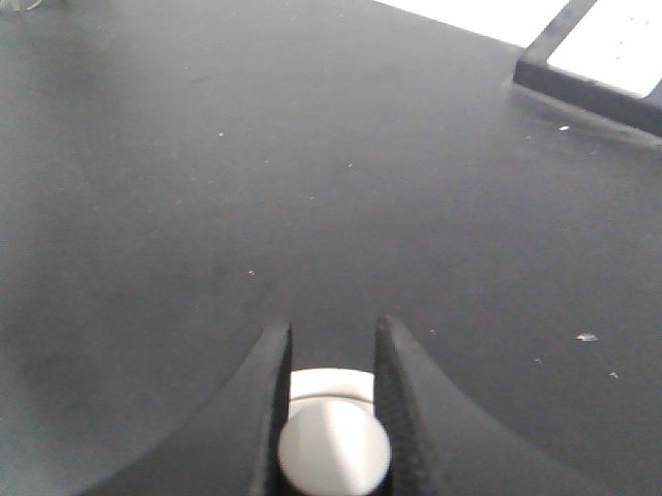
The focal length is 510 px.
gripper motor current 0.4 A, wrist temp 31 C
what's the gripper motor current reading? 0.4 A
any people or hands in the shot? No, there are no people or hands visible.
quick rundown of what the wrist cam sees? A dark speckled surface, two dark gripper fingers, a rounded white object at the bottom, a black-edged item with a white area at top right, and a bit of something pale at top left.
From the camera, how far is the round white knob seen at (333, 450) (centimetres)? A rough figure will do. 9
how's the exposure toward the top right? It's very bright there, with the white areas looking blown out.
